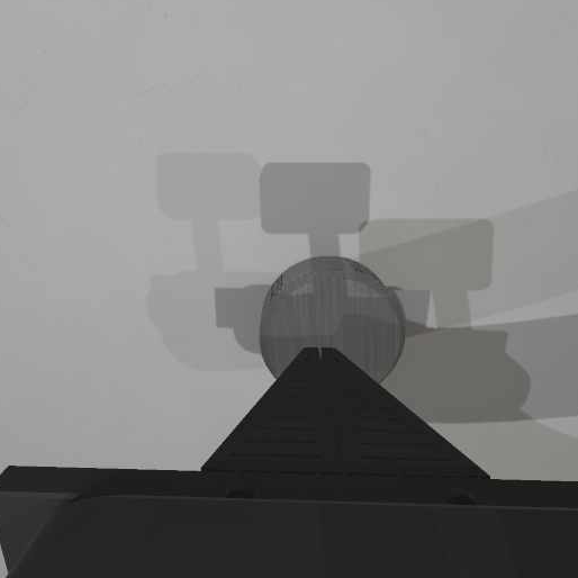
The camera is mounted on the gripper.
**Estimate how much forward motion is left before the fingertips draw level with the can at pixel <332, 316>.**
9 cm

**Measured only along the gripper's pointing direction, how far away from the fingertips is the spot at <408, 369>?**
12 cm

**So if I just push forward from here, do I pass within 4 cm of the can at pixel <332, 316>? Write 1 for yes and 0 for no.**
1

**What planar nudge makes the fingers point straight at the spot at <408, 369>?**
7 cm to the right and 8 cm down

